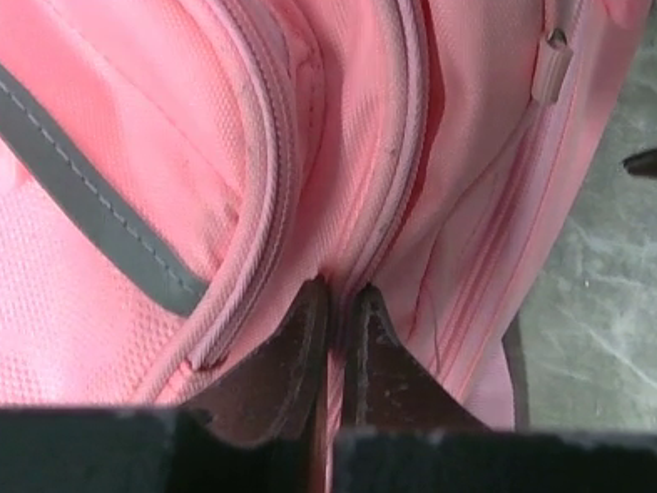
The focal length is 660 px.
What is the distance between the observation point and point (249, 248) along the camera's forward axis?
132mm

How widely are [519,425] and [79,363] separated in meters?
0.18

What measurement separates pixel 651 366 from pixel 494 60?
17.1 centimetres

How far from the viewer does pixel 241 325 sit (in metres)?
0.14

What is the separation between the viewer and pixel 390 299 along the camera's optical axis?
0.14 m

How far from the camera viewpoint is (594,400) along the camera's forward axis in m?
0.26

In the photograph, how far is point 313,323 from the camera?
0.11m

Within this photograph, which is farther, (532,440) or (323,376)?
(323,376)

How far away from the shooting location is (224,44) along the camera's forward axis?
5.05 inches

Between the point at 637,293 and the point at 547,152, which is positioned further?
the point at 637,293

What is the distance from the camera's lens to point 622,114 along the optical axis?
0.773 ft

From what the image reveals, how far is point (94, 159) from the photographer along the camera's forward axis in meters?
0.15

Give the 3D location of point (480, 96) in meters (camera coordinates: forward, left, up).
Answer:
(0.131, -0.031, 0.031)

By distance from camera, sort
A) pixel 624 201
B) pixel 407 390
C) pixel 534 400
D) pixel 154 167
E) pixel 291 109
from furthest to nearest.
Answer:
pixel 534 400 → pixel 624 201 → pixel 154 167 → pixel 291 109 → pixel 407 390

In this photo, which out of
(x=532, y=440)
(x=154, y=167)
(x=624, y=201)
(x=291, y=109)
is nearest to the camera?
(x=532, y=440)

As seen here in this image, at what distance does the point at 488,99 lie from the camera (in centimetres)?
13.3

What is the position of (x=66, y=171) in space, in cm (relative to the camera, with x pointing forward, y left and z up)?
(15.7, 6.1, 1.8)

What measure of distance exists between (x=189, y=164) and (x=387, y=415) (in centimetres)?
8.7

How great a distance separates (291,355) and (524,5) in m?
0.09

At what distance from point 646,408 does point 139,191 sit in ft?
0.69

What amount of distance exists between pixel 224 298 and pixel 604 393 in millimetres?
184

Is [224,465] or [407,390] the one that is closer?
[224,465]

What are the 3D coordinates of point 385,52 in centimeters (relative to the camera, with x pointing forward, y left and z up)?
(12.3, -1.1, 3.7)
